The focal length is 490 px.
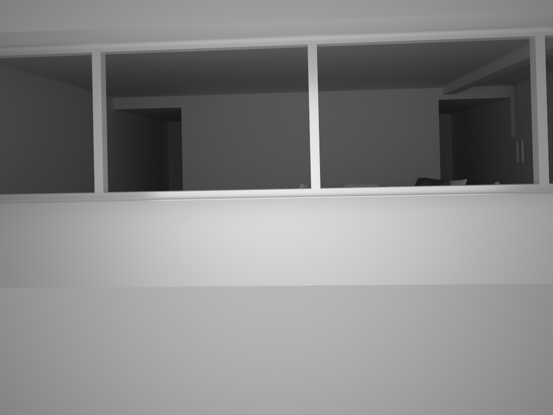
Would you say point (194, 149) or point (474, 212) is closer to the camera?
point (474, 212)

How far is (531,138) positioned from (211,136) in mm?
6051

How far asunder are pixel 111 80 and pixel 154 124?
507 centimetres

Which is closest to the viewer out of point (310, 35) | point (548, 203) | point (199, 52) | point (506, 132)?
point (310, 35)

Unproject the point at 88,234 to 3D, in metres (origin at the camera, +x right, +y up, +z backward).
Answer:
(-1.82, -0.26, -4.84)

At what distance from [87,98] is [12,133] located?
2.43 metres

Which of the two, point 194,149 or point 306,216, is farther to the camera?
point 194,149

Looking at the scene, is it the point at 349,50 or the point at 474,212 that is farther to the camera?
the point at 349,50

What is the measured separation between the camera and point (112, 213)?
4805 mm

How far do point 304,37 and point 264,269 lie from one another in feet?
7.13

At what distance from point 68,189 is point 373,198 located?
5628mm

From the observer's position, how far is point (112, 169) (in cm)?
1002

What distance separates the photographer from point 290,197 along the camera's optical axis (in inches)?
172

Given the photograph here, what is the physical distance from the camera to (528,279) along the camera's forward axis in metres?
4.64

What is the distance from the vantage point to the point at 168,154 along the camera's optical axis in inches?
558

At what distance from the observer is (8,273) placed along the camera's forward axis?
16.2 feet

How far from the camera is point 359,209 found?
466cm

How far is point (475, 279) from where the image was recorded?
467 cm

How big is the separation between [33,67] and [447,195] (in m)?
5.51

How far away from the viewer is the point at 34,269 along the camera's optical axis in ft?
16.1

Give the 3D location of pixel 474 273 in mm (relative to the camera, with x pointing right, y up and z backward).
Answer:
(1828, -606, -4665)

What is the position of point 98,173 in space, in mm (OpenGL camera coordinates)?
(-1604, 302, -4448)

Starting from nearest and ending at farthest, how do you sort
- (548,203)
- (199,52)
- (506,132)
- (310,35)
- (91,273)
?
(310,35)
(548,203)
(91,273)
(199,52)
(506,132)
